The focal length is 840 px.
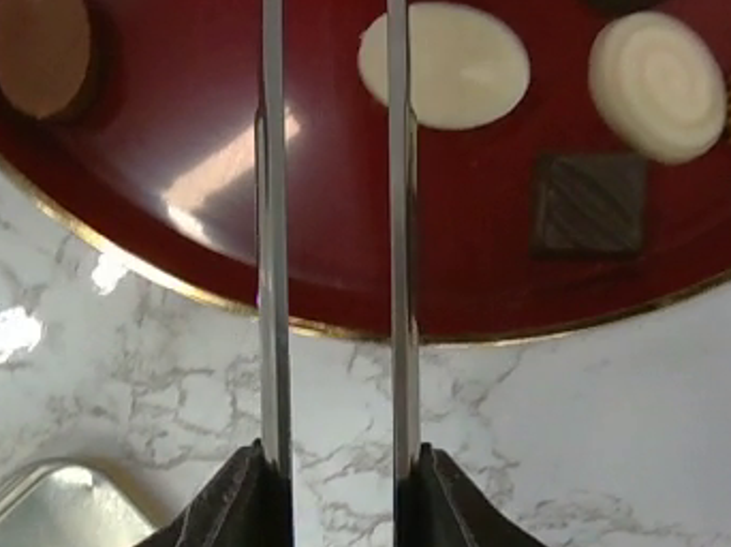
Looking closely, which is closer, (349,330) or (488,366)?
(349,330)

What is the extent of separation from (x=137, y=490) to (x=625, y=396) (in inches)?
5.30

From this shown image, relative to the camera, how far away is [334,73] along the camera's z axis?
8.59 inches

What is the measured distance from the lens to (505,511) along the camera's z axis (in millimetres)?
220

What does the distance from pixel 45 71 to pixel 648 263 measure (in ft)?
0.506

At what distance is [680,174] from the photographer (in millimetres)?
213

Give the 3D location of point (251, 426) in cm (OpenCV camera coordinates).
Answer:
(-3.1, 4.2, 22.5)

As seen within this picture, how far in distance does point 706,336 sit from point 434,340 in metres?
0.076

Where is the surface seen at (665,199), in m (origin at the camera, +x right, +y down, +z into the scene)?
(0.075, -0.018, 0.213)

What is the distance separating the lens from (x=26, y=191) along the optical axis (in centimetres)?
20.2

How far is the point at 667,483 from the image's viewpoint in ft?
0.712

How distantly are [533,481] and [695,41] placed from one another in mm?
116

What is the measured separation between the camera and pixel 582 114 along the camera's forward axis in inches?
8.45

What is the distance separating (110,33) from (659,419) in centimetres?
17.5

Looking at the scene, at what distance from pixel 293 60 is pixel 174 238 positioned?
55 mm

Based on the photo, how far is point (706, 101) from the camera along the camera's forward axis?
0.658 ft

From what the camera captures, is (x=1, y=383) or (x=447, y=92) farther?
(x=1, y=383)

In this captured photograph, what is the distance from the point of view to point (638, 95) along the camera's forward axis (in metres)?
0.202

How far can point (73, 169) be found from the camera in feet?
0.706

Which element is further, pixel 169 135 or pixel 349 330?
pixel 169 135

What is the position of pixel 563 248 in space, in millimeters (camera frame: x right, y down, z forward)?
(47, -6, 202)
